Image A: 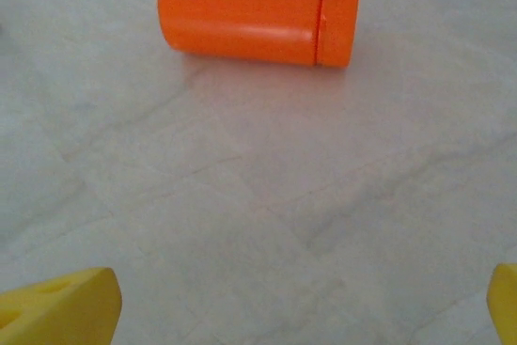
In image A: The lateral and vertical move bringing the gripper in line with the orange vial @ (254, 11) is 2.5 centimeters left and 5.0 centimeters up.
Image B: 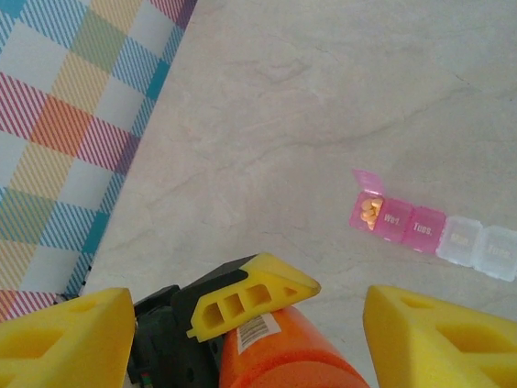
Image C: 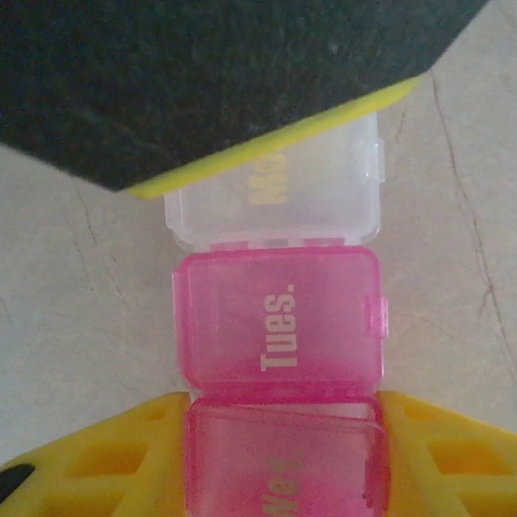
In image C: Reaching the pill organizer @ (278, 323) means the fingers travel 0.2 centimeters left, 2.1 centimeters up and 0.7 centimeters forward.
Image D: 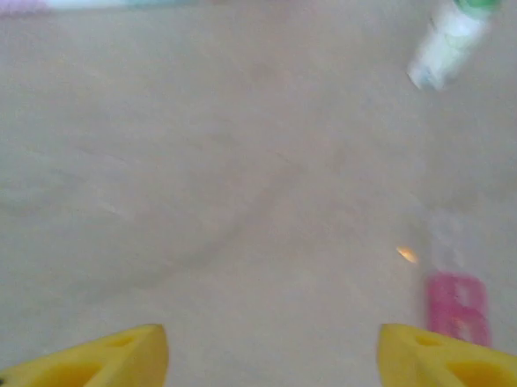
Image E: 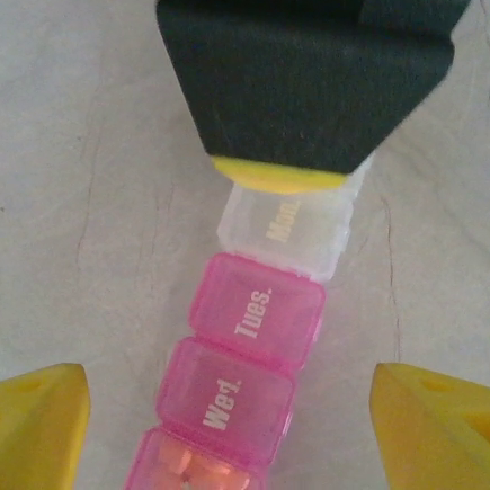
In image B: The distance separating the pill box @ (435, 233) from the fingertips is 28.8 centimeters.
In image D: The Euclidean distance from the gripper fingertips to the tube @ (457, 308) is 25.3 centimeters.
